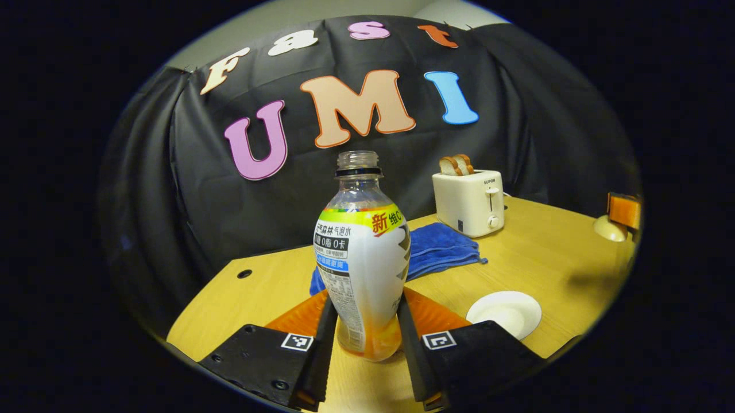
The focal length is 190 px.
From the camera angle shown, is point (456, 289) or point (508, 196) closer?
point (456, 289)

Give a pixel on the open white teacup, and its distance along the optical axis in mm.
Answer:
(504, 312), 139 mm

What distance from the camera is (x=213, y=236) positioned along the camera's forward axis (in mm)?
532

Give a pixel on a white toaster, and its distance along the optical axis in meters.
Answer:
[467, 200], 0.363 meters

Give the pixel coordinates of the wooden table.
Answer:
(545,258)

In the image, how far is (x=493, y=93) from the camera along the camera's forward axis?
536mm

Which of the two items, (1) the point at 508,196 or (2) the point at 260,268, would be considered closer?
(2) the point at 260,268

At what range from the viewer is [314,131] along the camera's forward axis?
0.541m

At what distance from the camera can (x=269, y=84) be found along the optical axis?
456mm

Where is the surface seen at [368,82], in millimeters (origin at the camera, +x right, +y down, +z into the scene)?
(3, -520, 512)

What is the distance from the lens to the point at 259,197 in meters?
0.564

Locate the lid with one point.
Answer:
(607,228)

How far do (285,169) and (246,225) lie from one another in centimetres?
28.0

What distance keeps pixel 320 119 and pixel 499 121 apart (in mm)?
750

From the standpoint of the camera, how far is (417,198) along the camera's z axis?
2.130ft

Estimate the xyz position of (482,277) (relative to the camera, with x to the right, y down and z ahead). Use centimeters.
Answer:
(19.2, 12.8, 24.4)

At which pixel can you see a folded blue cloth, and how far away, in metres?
(442,246), 0.332 metres

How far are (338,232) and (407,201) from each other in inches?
23.01

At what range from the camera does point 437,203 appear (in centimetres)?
52.5

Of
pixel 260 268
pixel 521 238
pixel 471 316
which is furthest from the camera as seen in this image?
pixel 260 268

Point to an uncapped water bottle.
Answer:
(362, 269)

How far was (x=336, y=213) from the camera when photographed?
9.1 centimetres
